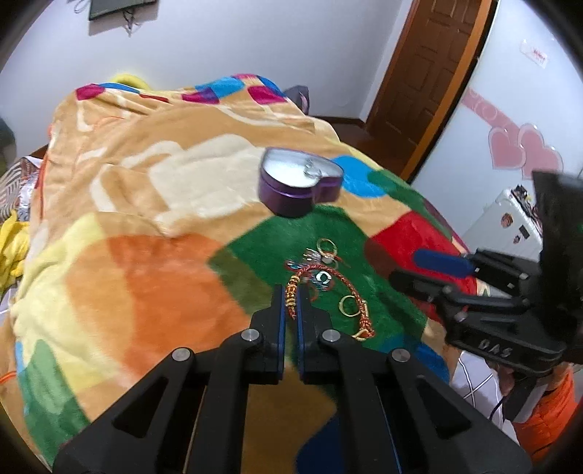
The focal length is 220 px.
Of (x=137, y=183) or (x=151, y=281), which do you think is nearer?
(x=151, y=281)

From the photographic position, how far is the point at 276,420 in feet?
0.305

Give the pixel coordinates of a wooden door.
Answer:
[430,55]

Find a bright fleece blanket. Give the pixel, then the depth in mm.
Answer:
[146, 284], 116 mm

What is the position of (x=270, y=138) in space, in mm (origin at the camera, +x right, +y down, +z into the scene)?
(-34, -156, 338)

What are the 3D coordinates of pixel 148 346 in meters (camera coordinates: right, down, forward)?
(-0.078, 0.061, 0.093)

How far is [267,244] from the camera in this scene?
0.648 feet

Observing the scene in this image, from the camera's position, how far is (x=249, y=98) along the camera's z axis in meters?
0.608

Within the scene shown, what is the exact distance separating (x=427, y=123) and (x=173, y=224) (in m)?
1.950

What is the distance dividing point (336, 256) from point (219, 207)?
123mm

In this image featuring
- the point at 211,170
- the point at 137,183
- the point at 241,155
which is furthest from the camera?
the point at 241,155

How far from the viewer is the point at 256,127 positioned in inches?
13.28

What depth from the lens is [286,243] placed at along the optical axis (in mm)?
202

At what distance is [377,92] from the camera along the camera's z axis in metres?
1.712

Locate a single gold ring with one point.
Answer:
(348,305)

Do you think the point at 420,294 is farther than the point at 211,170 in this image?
No

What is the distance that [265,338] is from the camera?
0.079 metres

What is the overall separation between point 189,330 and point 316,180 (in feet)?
0.577

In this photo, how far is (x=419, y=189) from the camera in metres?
1.141

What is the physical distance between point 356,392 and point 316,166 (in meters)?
0.251

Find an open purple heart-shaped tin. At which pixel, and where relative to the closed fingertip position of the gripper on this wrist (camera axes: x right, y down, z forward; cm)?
(299,186), offset (0.7, -8.0, 7.6)

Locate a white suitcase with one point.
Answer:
[510,219]
